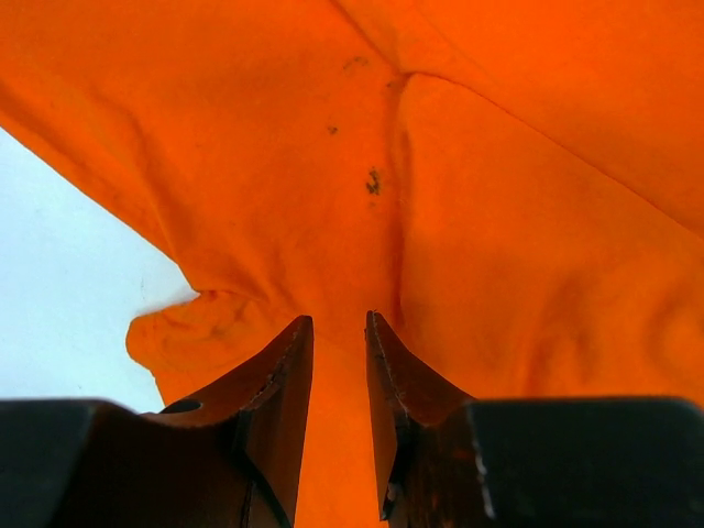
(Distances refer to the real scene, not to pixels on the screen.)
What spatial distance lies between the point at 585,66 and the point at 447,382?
0.411 ft

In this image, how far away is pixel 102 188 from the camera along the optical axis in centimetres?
19.3

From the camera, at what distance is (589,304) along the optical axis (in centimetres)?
16.9

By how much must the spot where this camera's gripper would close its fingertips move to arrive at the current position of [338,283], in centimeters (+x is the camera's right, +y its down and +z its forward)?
(-0.2, -1.2, 3.8)

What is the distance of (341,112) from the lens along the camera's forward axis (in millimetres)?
165

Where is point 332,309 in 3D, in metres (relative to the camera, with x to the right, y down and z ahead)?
(-0.009, 0.019, 0.192)

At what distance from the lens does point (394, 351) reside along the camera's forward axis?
0.106 m

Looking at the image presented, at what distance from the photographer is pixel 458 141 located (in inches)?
6.27

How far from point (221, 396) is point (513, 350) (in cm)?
13.7

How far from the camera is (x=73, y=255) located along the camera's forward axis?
210 mm

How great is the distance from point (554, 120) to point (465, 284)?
68 mm

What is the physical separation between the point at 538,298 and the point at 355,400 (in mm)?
95

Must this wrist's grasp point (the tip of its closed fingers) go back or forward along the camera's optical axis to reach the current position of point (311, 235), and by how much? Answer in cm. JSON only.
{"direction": "forward", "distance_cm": 3.3}

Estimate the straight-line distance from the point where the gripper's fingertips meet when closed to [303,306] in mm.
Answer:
48

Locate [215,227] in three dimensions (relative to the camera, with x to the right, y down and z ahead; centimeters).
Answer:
(-6.0, -1.7, 18.6)

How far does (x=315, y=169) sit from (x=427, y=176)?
4.4 cm

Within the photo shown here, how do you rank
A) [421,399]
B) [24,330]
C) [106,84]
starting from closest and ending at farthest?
1. [421,399]
2. [106,84]
3. [24,330]

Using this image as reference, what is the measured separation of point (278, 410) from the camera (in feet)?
0.288

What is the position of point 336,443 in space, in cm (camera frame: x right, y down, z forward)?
(-0.9, 8.8, 21.7)

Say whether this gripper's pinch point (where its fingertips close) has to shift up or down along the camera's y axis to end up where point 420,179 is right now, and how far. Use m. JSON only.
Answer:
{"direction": "up", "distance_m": 0.052}

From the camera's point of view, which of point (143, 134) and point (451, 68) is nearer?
point (451, 68)

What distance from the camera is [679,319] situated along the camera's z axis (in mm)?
161

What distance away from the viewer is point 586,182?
6.18 inches

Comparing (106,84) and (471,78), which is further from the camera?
(106,84)

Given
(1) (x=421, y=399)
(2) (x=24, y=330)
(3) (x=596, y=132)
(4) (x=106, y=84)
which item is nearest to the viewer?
(1) (x=421, y=399)

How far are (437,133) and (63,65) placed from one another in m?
0.153

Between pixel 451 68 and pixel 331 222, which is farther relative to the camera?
pixel 331 222
